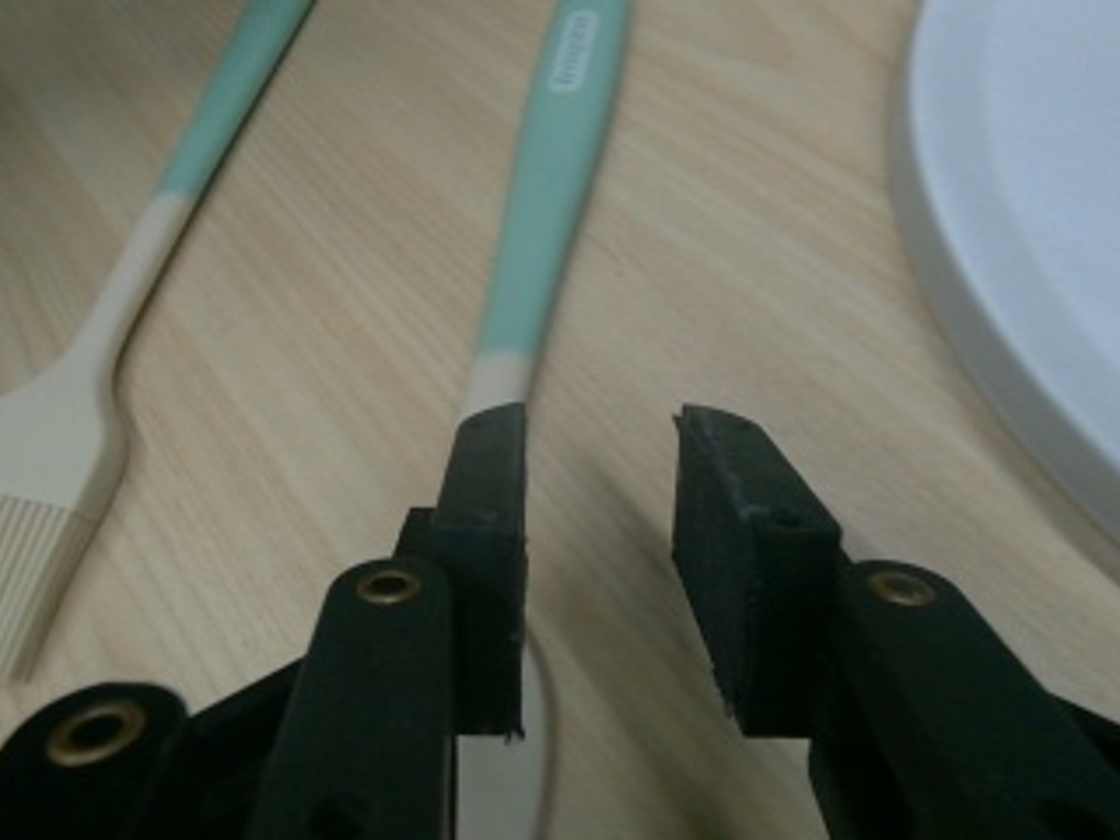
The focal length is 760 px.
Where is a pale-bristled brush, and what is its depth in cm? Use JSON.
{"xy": [15, 502], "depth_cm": 13.3}
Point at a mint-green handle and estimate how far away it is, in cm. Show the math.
Pixel: (579, 75)
Edges: (517, 167), (589, 185)
Apparent size = √((589 - 517)² + (185 - 167)²) = 74 px
Physical size ≈ 1.4 cm
Distance from the camera = focal length × physical size / apparent size = 760 × 1.4 / 74 = 14.4 cm
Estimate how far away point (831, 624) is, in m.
0.07
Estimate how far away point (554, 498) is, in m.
0.13
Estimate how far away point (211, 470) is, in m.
0.14
